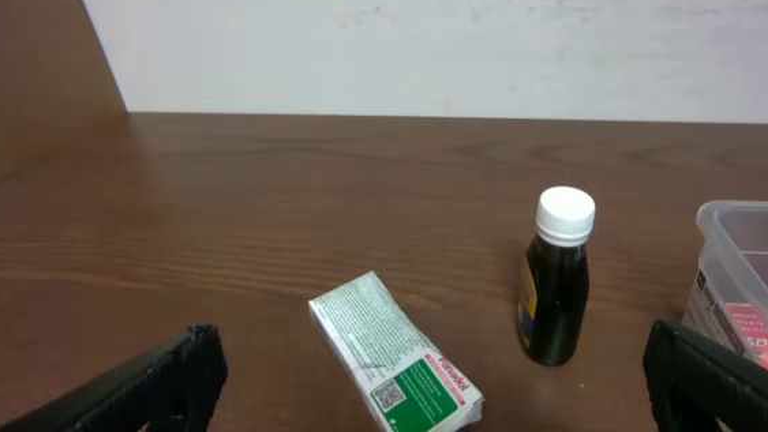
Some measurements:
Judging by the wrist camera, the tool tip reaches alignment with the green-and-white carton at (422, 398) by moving down.
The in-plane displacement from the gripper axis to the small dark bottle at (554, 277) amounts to 7.2 centimeters to the right and 7.9 centimeters down.
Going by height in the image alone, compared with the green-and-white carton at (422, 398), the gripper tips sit higher.
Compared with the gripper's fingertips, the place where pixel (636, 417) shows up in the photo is lower.
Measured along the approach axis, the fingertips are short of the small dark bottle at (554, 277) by 12.6 centimeters.
